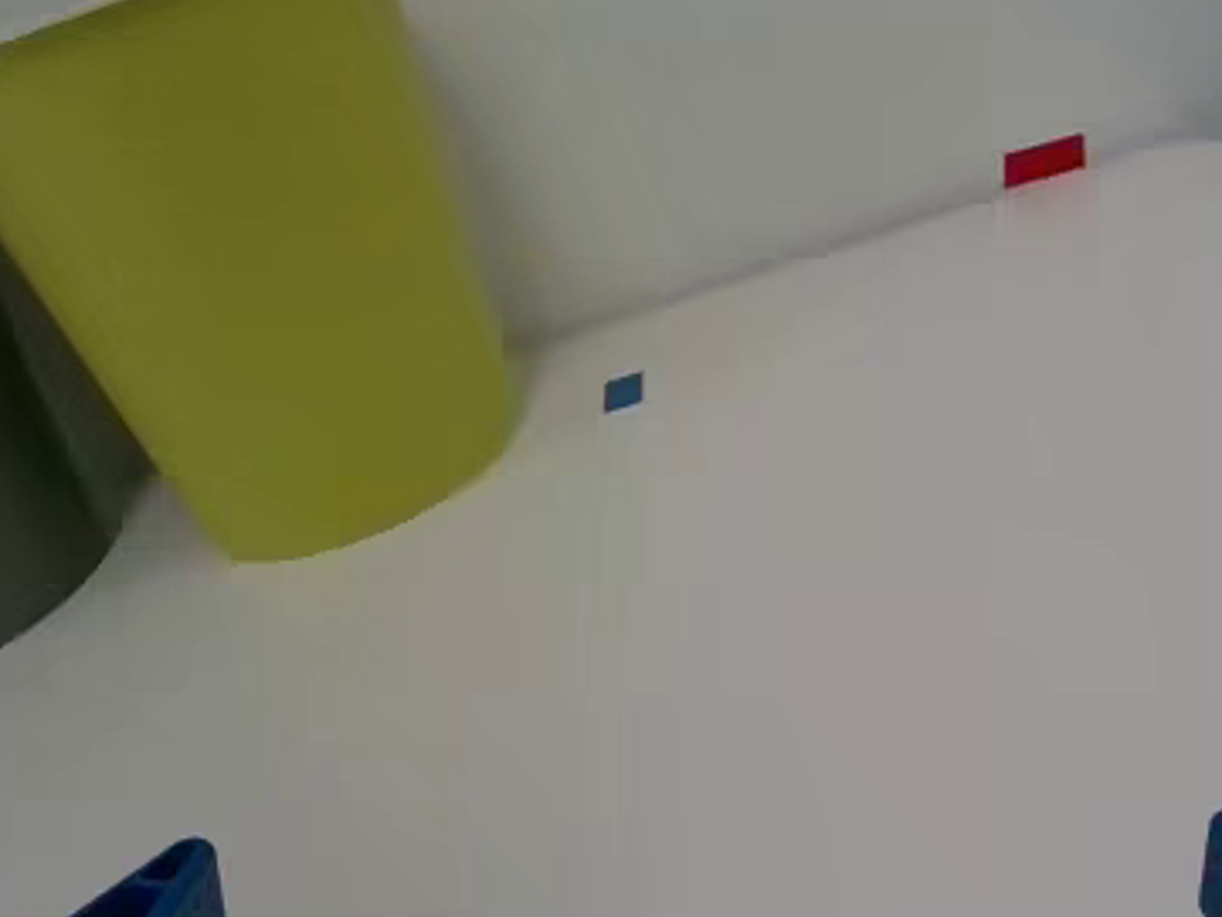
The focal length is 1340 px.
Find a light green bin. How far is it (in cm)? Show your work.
Pixel: (229, 242)
Edge pixels: (61, 331), (453, 196)
Span in the image = √((453 - 61)² + (331 - 196)²) = 415 px
Real span ≈ 16.9 cm
Distance from the camera = focal length · real span / span in the image = 1340 · 16.9 / 415 = 54.6 cm
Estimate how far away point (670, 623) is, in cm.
43.4
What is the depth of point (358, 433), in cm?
55.3
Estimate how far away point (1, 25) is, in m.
0.620
